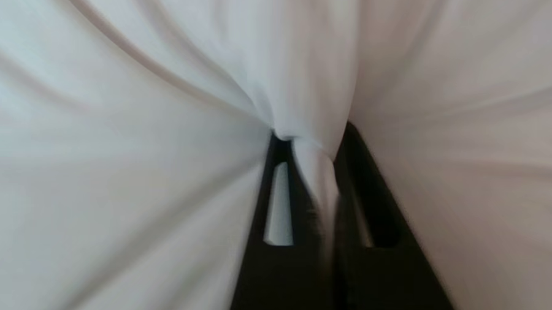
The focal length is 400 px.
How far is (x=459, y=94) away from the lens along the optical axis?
0.500 feet

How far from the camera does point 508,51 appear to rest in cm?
15.1

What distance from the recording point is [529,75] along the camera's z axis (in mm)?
152

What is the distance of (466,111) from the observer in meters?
0.15

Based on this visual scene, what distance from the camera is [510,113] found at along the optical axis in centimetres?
15.3

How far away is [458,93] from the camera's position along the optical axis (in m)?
0.15
